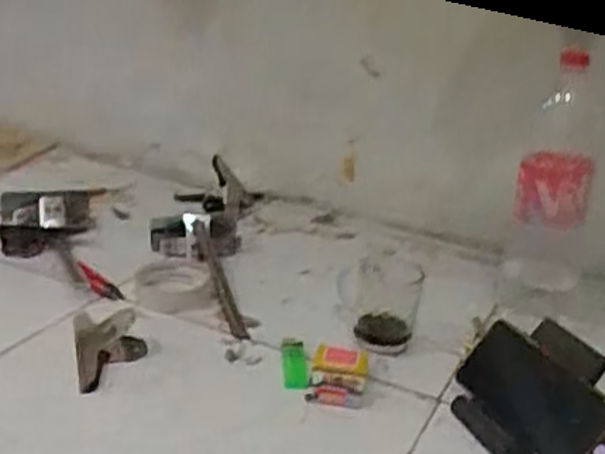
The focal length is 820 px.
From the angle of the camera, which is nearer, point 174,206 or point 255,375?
point 255,375

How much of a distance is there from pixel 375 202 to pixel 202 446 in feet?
1.93

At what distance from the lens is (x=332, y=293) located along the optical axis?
921 mm

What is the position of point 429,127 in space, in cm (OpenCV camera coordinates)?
(18.4, -14.4, 117.8)

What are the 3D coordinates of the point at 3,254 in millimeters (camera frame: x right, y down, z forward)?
(-361, 33, 998)

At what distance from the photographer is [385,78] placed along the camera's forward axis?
1135mm

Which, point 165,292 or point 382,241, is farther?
point 382,241

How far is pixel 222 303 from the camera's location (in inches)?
36.12

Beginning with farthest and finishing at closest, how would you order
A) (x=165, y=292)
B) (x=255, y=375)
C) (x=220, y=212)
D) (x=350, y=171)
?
(x=350, y=171) > (x=220, y=212) > (x=165, y=292) > (x=255, y=375)

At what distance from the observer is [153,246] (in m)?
1.07

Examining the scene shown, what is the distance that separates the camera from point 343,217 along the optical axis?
1195 mm

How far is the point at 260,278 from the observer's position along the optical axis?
1.00 m

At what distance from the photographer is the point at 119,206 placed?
1.13 metres

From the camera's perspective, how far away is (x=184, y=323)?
891mm

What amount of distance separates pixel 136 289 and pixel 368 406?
13.17 inches

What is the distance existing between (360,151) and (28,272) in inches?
19.61

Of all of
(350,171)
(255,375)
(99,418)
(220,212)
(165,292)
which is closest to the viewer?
(99,418)

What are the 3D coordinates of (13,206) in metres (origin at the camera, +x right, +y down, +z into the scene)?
(-0.368, -0.026, 1.050)

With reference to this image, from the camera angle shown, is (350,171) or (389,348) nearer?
(389,348)

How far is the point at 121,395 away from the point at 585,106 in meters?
0.55

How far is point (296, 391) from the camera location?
76.3 centimetres

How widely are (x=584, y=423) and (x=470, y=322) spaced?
0.927 feet

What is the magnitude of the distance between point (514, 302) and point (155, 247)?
0.46 meters
